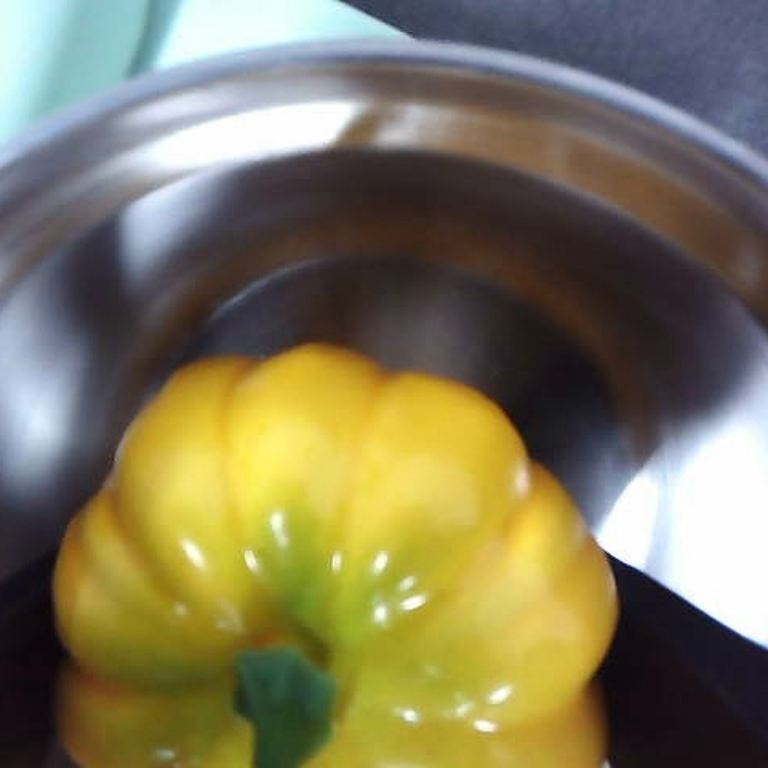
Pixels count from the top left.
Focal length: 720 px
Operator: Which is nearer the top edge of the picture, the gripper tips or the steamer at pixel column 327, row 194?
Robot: The steamer at pixel column 327, row 194.
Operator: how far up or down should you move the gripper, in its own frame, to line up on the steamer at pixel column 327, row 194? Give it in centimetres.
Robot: Up 5.7 centimeters.
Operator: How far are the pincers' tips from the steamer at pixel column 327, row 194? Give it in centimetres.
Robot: 6.2 centimeters.
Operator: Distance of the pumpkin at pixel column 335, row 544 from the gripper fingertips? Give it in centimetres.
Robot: 4.5 centimeters.
